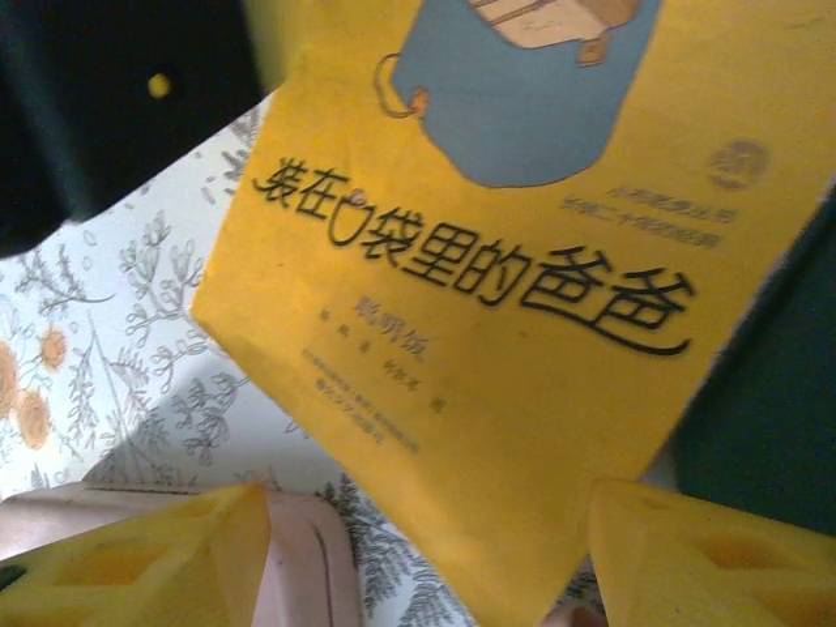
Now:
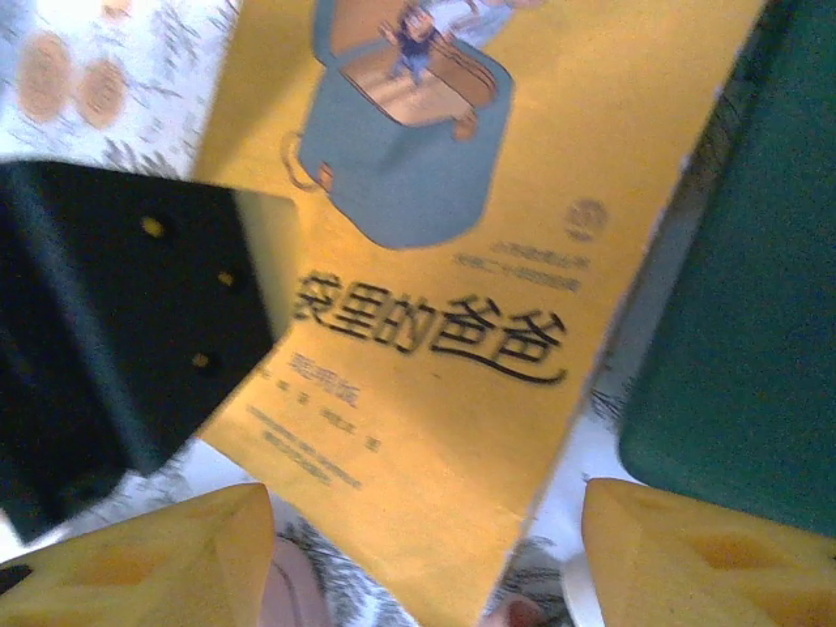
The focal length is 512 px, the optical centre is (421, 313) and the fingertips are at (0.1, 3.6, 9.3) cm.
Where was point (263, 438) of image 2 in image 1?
[314, 385]
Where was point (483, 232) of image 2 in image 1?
[601, 174]
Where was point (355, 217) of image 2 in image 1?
[450, 150]
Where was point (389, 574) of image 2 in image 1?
[442, 554]
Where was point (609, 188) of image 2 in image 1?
[773, 128]
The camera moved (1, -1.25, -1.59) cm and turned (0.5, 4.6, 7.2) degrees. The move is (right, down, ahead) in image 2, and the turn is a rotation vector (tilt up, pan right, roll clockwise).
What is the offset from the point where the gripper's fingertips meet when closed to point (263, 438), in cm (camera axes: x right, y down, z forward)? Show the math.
Match in image 1: (314, 385)
Lens distortion: small
With the camera's turn undone = (314, 385) rotated by (-0.5, -4.6, -7.2) degrees = (281, 407)
Shift in y = 407 - 438 = -31 px
Pixels from centre = 407 - 313 = 94 px
Depth = (focal length · move down - pixels from centre · move ahead) / shift = (512 · (-1.25) - 94 · (-1.59)) / (-31) = (-640 - (-149.46)) / (-31) = -490.54 / (-31) = 15.8 cm
Right of the camera = (x - centre x) · depth / focal length = (263 - 421) · 15.8 / 512 = -4.9 cm
Down from the camera = (y - centre y) · depth / focal length = (438 - 313) · 15.8 / 512 = 3.9 cm
From the fingertips = (right, down, depth) - fingertips = (-4.9, 3.9, 15.8) - (0.1, 3.6, 9.3) = (-5.0, 0.3, 6.5) cm
Between the fingers? no
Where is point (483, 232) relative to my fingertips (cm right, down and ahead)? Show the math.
Match in image 1: (601, 174)
Lens distortion: small
With the camera's turn undone = (601, 174) rotated by (-0.5, -4.6, -7.2) degrees = (538, 164)
Shift in y = 164 - 232 = -68 px
Pixels from centre = 164 - 313 = -149 px
Depth = (focal length · move down - pixels from centre · move ahead) / shift = (512 · (-1.25) - (-149) · (-1.59)) / (-68) = (-640 - 236.91) / (-68) = -876.91 / (-68) = 12.9 cm
Right of the camera = (x - centre x) · depth / focal length = (483 - 421) · 12.9 / 512 = 1.6 cm
Down from the camera = (y - centre y) · depth / focal length = (232 - 313) · 12.9 / 512 = -2.0 cm
From the fingertips = (right, down, depth) - fingertips = (1.6, -2.0, 12.9) - (0.1, 3.6, 9.3) = (1.5, -5.6, 3.6) cm
Between the fingers? no
